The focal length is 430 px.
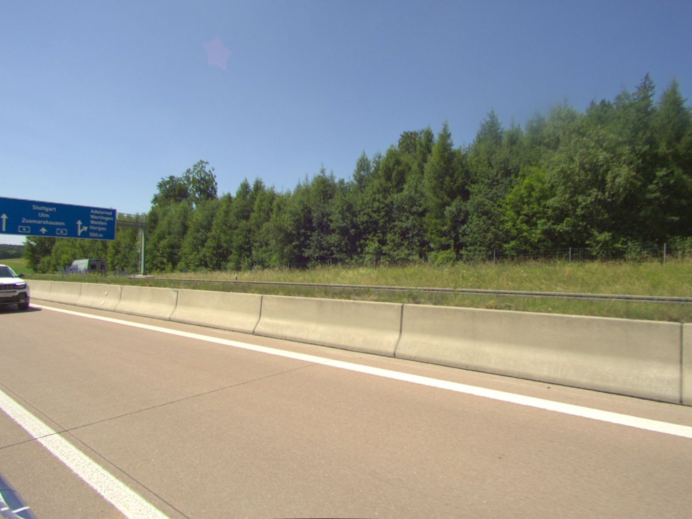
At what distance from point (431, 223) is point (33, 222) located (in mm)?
44525

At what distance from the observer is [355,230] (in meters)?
44.4

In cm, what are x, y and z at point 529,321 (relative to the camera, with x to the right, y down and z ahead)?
(239, 79, 575)

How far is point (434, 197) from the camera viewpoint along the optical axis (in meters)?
39.9

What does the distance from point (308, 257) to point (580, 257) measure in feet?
85.3

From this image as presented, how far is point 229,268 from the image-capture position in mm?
57898

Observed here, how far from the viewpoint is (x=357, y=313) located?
296 inches

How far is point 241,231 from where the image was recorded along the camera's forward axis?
57587mm

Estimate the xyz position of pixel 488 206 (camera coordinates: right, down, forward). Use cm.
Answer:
(1161, -424, 3584)

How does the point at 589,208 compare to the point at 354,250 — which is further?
the point at 354,250

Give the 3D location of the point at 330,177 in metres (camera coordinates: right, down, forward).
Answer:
(-2.28, -11.52, 62.72)

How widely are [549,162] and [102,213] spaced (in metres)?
51.0

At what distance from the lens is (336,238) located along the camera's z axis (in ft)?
151

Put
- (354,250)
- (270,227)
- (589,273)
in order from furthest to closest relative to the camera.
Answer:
(270,227) → (354,250) → (589,273)

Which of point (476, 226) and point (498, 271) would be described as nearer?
point (498, 271)

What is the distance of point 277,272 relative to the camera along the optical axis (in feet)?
145

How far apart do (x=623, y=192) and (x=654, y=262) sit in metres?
6.09

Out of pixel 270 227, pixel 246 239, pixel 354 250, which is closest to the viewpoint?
pixel 354 250

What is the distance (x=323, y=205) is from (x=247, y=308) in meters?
41.5

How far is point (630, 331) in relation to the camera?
5.08 m

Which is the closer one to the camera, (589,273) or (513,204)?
(589,273)

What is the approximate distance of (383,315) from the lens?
7.16 meters

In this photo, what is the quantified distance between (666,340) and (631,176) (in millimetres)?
29062
